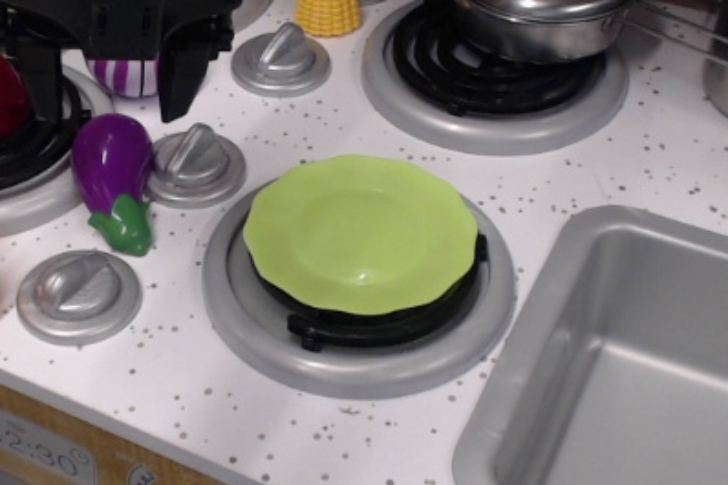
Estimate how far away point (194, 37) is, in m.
0.456
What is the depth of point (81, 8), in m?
0.435
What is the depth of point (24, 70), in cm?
45.2
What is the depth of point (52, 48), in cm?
44.5
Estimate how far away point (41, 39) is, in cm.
44.2
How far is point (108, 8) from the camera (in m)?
0.405
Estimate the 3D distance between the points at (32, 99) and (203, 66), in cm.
7.4
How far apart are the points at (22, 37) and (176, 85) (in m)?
0.067
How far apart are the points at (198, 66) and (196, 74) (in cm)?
0.4
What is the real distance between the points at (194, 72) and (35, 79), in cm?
6.6
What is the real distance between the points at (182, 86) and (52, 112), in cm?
5.7
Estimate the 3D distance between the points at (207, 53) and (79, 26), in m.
0.057
